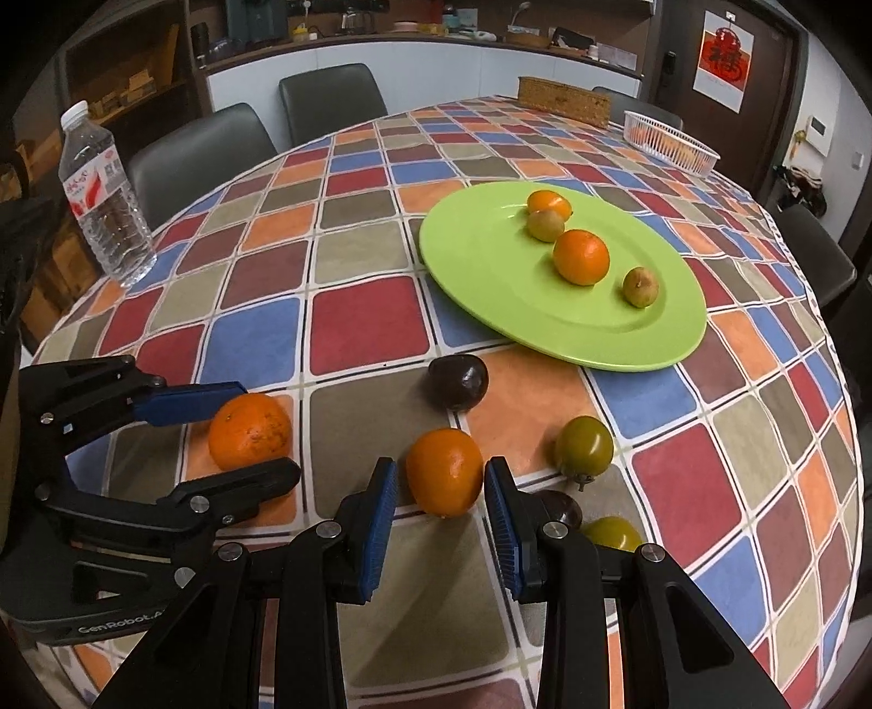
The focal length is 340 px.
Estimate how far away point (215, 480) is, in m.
0.094
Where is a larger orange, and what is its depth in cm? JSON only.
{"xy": [579, 254], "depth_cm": 19.1}
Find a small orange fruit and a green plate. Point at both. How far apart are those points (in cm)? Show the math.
Small orange fruit: pixel (443, 463), depth: about 11.6 cm
Green plate: pixel (479, 252), depth: about 22.3 cm
Difference across the image: about 12.0 cm
Depth difference = 22.3 - 11.6 = 10.7 cm
Distance = sqrt(difference across the image^2 + depth difference^2) = sqrt(12.0^2 + 10.7^2) = 16.1 cm
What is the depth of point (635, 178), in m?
0.388
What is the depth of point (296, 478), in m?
0.127
